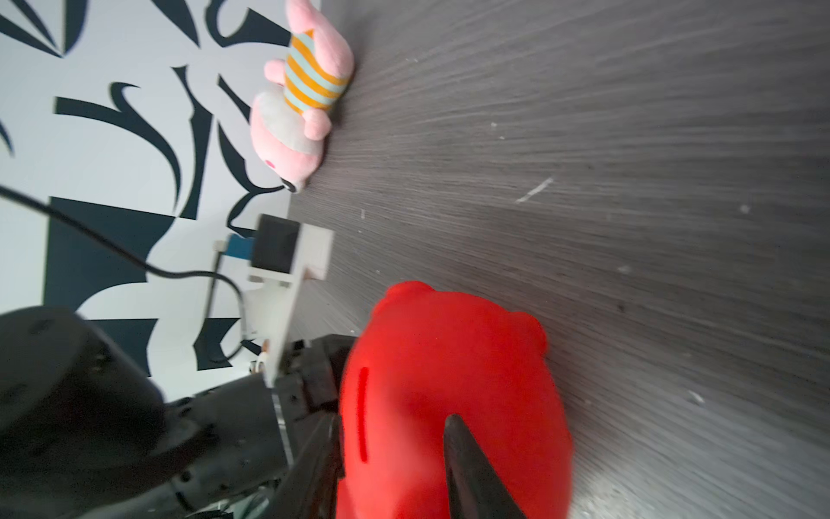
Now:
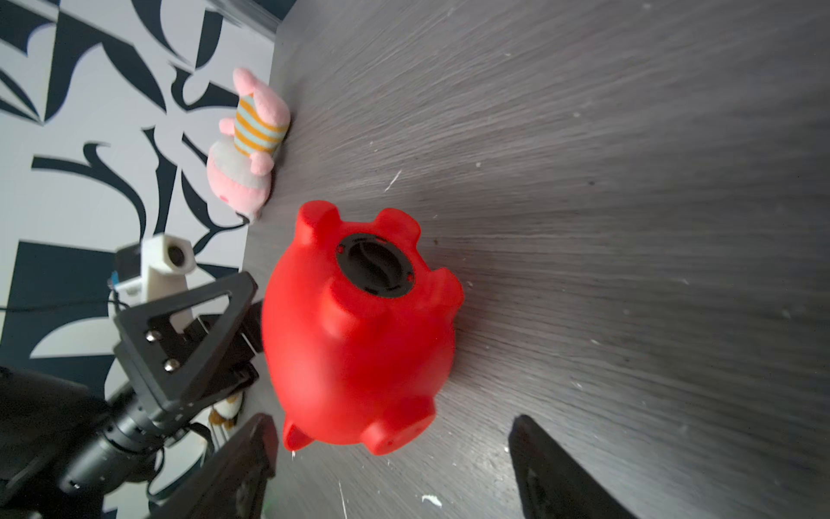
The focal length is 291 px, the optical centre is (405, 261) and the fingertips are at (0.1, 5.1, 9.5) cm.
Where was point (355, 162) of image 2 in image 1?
[462, 147]
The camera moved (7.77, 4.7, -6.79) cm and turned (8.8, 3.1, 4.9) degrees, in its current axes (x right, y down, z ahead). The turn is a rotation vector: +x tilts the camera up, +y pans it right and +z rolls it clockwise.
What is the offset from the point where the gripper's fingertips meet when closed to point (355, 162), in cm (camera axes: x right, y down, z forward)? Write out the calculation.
Match in image 1: (462, 147)
Lens distortion: small
With the camera's turn undone = (462, 147) rotated by (-8.8, -3.1, -4.9) degrees = (436, 193)
Parallax in x = 436 − 355 = 81 px
Pixels from centre = 436 − 405 = 31 px
Depth = (focal length × move right − pixels from centre × move ahead) / parallax = (291 × 7.77 − 31 × (-6.79)) / 81 = (2261.07 − (-210.49)) / 81 = 2471.56 / 81 = 30.5 cm
Right of the camera ≈ -5.1 cm
Down from the camera ≈ -9.6 cm
From the fingertips = (right, down, depth) − fingertips = (-5.1, -9.6, 30.5) − (0.1, 5.1, 9.5) = (-5.2, -14.7, 21.0) cm
If I closed now, would that point be between the fingertips? no
